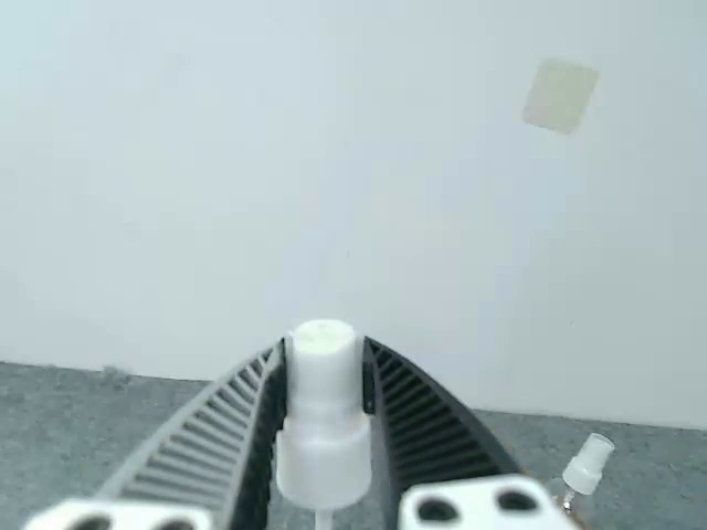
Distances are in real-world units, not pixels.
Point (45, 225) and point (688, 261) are 63.7 centimeters apart.
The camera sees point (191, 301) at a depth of 52.3 centimeters.
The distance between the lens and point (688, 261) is 50.4 centimeters.
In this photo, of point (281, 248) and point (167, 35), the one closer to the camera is point (167, 35).
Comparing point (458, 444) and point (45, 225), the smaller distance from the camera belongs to point (458, 444).
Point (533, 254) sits 50.2 centimeters from the camera.
